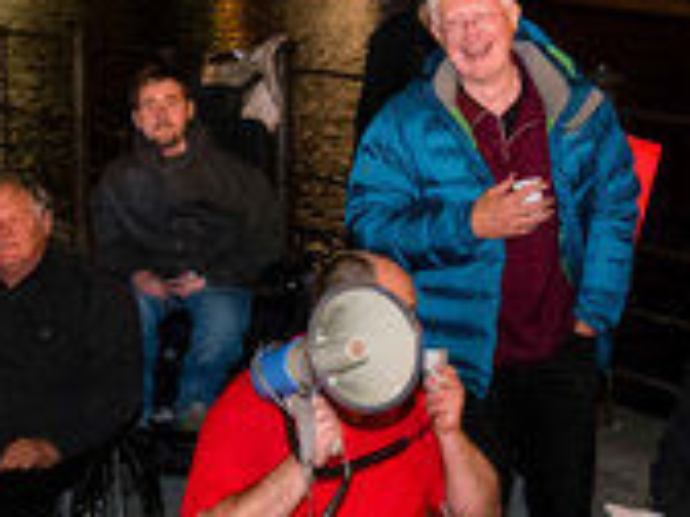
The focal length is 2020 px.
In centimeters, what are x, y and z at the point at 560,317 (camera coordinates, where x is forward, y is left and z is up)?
(573, -61, -17)

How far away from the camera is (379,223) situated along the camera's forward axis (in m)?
5.63

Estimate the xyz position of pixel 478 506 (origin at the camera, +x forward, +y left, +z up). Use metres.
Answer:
(4.52, -0.30, -0.56)

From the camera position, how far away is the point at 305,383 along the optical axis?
4044 mm

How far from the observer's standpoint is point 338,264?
423cm

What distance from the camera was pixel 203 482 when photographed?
14.6 feet

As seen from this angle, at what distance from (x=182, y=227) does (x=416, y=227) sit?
2.27 meters

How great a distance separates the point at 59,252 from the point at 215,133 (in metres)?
1.98

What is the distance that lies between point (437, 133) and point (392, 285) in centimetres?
143

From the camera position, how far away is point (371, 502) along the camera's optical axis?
4457mm

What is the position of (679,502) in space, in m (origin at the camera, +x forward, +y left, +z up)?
(5.21, -0.86, -0.63)

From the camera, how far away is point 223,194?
7687 millimetres

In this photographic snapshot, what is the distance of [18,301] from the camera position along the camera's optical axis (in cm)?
633

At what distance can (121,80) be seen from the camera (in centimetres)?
2929

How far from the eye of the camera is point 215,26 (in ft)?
133
